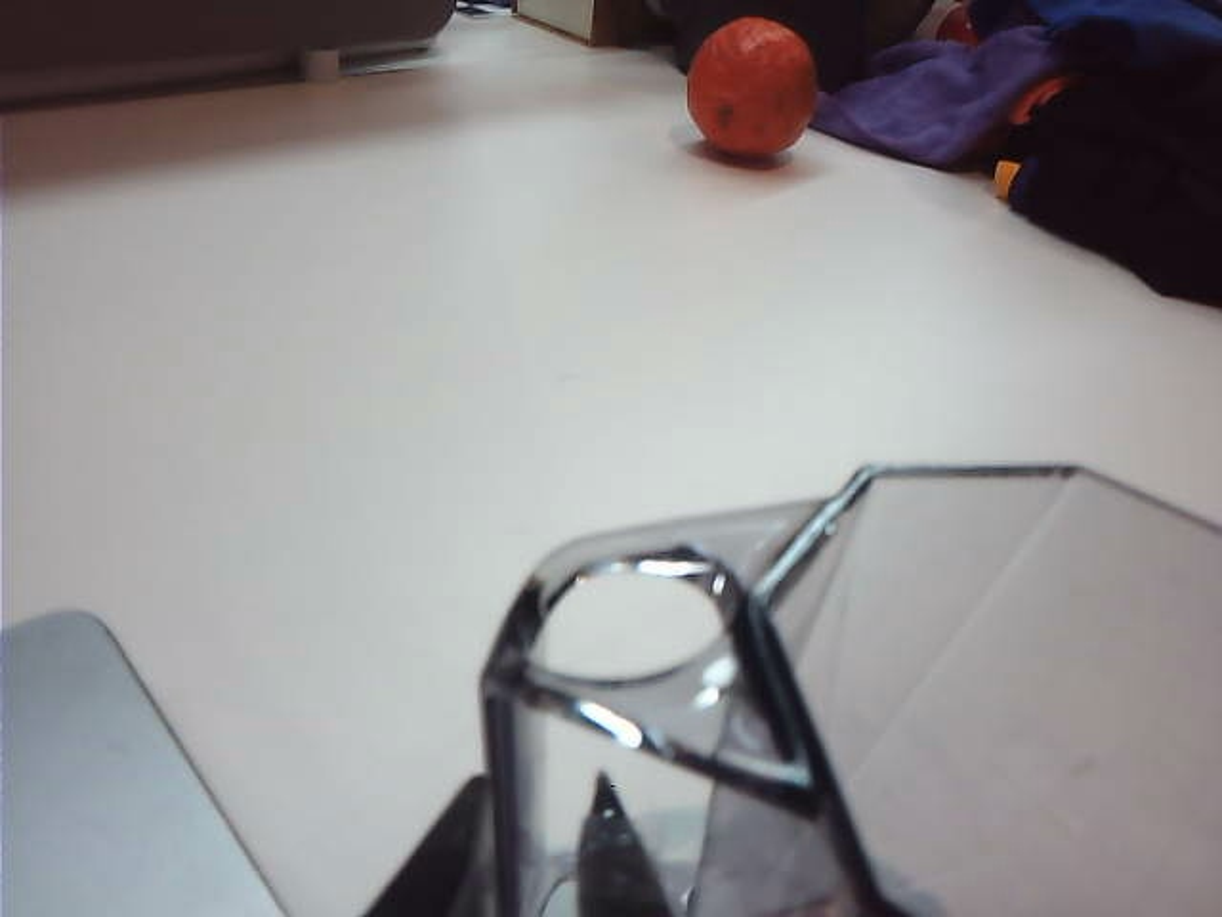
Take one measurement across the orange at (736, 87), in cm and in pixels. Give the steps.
True size ~ 7.6 cm
Edges: (686, 87), (816, 87)
Apparent size = 816 - 686 = 130 px
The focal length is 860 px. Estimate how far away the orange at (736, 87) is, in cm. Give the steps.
Depth = focal length * true size / apparent size = 860 * 7.6 / 130 = 50.3 cm
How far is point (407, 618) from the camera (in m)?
0.21
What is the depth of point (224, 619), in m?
0.21
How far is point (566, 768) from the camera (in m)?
0.19
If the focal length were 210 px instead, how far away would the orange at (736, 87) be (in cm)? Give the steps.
Depth = focal length * true size / apparent size = 210 * 7.6 / 130 = 12.3 cm
